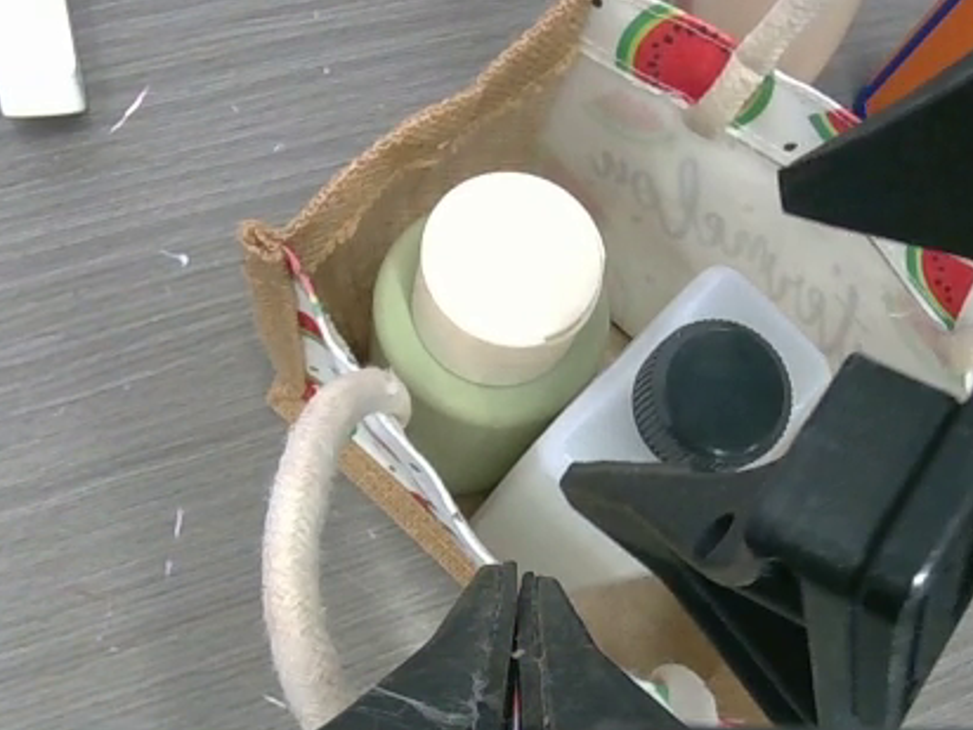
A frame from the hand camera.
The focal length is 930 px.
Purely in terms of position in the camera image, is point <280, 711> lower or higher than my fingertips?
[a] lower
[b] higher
[a] lower
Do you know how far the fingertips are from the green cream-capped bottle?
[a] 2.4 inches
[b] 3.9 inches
[b] 3.9 inches
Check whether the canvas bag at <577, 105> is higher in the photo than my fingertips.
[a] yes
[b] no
[a] yes
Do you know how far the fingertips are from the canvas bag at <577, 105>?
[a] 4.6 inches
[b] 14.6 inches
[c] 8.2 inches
[c] 8.2 inches
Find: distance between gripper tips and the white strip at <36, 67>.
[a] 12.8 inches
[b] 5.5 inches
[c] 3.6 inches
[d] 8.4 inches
[a] 12.8 inches
